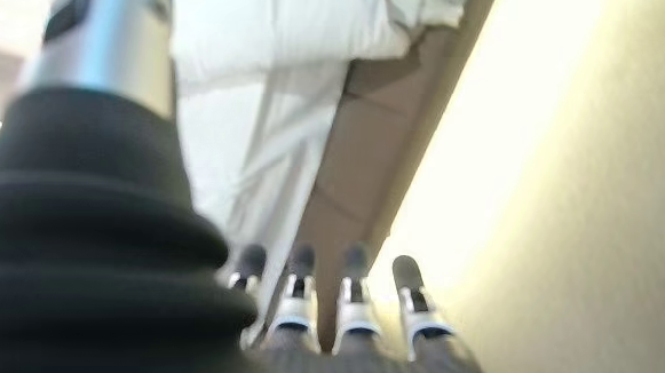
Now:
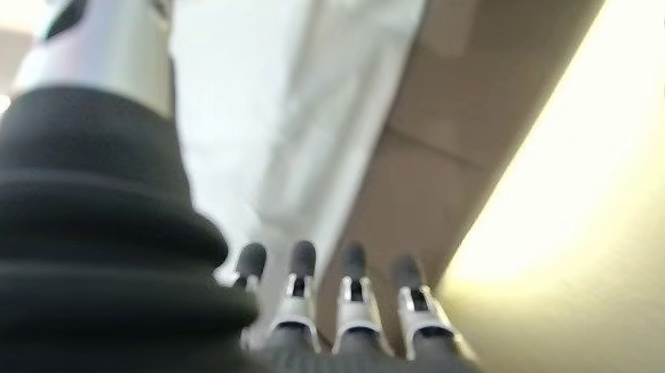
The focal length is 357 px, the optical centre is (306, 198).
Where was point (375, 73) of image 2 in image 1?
[305, 153]
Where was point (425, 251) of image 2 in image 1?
[334, 273]
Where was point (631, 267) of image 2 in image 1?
[478, 295]
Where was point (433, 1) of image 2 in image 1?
[340, 114]
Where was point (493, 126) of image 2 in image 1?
[370, 193]
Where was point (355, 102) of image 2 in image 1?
[291, 170]
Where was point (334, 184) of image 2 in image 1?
[280, 223]
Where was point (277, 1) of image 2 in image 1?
[241, 111]
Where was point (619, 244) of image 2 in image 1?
[472, 279]
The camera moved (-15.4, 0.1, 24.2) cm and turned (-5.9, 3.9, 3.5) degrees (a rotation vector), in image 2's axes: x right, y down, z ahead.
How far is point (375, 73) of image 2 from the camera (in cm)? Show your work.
Same point in image 1: (305, 153)
Lens distortion: small
Without the rotation = (305, 153) rotated by (5.9, -3.9, -3.5) degrees = (276, 116)
Shift in x = 276 − 375 = -99 px
Pixels from centre = 276 − 306 = -30 px
Depth = (focal length × move right − pixels from centre × move ahead) / shift = (357 × (-15.4) − (-30) × 24.2) / (-99) = (-5497.8 − (-726)) / (-99) = -4771.8 / (-99) = 48.2 cm
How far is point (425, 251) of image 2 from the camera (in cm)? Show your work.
Same point in image 1: (334, 273)
Lens distortion: small
Without the rotation = (334, 273) rotated by (5.9, -3.9, -3.5) degrees = (313, 234)
Shift in x = 313 − 425 = -112 px
Pixels from centre = 313 − 306 = 7 px
Depth = (focal length × move right − pixels from centre × move ahead) / shift = (357 × (-15.4) − 7 × 24.2) / (-112) = (-5497.8 − 169.4) / (-112) = -5667.2 / (-112) = 50.6 cm
